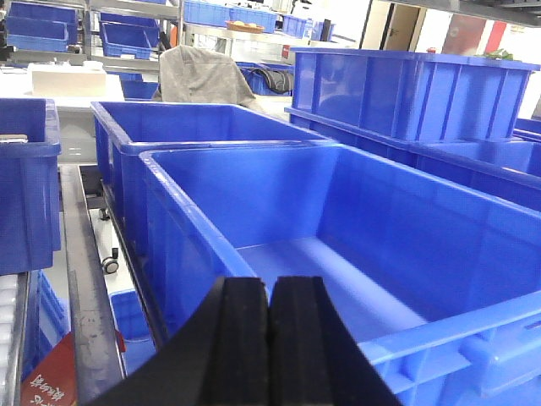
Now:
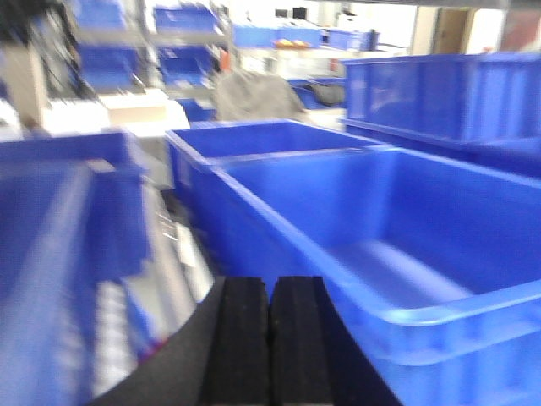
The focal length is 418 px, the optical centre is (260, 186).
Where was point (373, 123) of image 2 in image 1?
[318, 115]
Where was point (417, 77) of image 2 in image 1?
[365, 71]
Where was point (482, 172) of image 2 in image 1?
[422, 176]
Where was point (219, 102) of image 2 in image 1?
[163, 79]
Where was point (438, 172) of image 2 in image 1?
[379, 173]
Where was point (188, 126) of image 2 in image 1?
[122, 103]
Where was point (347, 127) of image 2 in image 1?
[292, 117]
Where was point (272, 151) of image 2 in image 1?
[211, 138]
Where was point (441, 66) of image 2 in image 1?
[390, 62]
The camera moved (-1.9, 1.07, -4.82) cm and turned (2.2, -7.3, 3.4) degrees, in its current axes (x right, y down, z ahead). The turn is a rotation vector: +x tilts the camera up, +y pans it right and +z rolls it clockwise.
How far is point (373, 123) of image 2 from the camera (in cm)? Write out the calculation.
Same point in image 1: (318, 115)
Lens distortion: small
Without the rotation = (318, 115) rotated by (-2.2, 7.3, -3.4) degrees = (369, 125)
Shift in x = 369 - 373 = -4 px, too small to triangulate
Depth by eye: about 102.5 cm
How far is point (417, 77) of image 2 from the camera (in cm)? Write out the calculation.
Same point in image 1: (365, 71)
Lens distortion: small
Without the rotation = (365, 71) rotated by (-2.2, 7.3, -3.4) degrees = (415, 76)
Shift in x = 415 - 417 = -2 px, too small to triangulate
Depth by eye: about 87.6 cm
